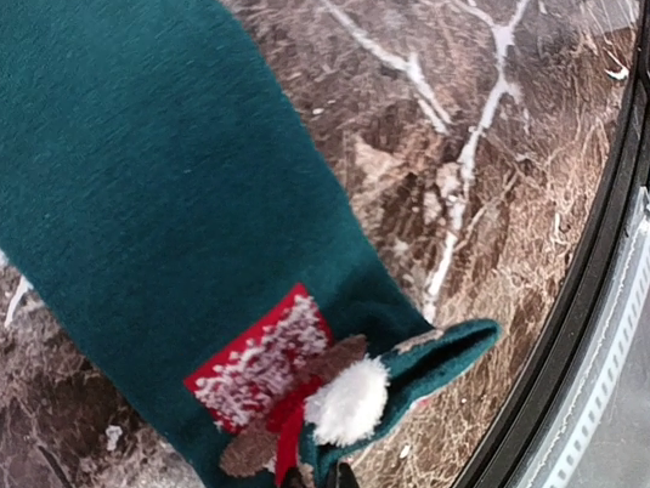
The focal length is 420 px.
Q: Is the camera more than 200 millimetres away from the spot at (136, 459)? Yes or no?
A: no
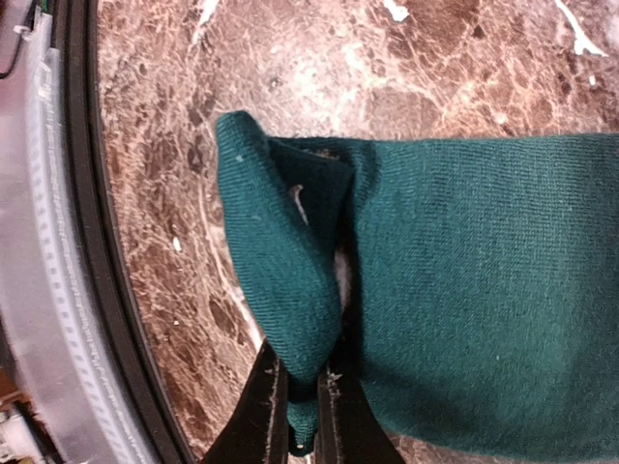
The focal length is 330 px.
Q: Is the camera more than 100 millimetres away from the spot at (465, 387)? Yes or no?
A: no
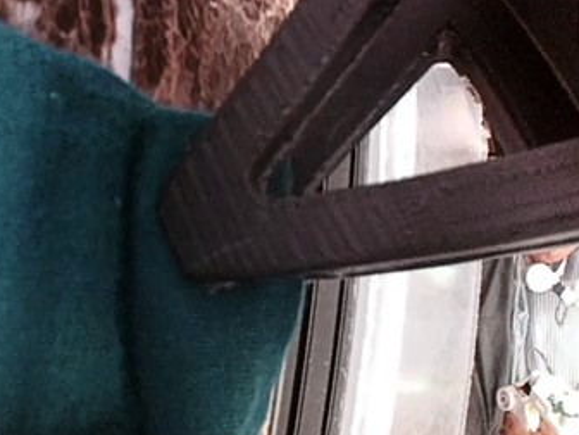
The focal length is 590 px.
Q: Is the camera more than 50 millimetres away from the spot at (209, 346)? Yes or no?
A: yes
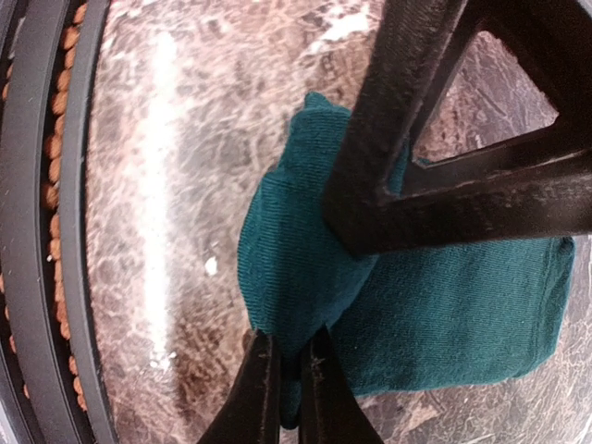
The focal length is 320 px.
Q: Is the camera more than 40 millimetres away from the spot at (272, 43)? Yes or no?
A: yes
